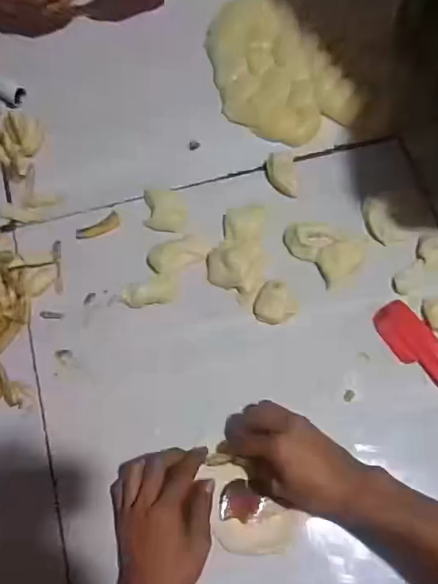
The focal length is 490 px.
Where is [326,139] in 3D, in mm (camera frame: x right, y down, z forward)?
(136, -192, 634)

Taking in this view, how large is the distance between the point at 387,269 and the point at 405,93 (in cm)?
22.5

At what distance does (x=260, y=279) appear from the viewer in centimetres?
56.3

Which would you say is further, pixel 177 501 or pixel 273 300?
pixel 273 300

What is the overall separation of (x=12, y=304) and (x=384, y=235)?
1.436 ft

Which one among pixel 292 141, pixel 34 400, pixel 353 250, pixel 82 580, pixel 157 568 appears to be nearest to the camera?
pixel 157 568

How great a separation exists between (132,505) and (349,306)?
0.315 metres

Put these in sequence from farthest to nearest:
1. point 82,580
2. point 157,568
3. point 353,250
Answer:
1. point 353,250
2. point 82,580
3. point 157,568

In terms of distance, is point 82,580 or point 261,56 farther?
point 261,56

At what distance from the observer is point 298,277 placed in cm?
56.3

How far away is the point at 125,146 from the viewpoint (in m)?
0.647

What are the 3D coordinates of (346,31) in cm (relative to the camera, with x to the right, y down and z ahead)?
(16.8, -34.0, 67.1)

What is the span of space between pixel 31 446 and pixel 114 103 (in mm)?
440

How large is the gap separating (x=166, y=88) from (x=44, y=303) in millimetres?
326

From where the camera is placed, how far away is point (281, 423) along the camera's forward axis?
446mm

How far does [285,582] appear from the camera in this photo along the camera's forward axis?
44.3 centimetres

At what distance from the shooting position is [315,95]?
643 mm

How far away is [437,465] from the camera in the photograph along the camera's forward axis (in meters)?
0.489

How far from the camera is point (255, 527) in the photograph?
1.514 ft

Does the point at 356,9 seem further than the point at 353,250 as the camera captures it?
Yes

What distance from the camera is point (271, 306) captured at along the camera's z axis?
541 mm

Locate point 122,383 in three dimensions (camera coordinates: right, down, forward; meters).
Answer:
(-0.105, 0.100, 0.519)

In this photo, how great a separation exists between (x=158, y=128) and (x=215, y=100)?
82 millimetres
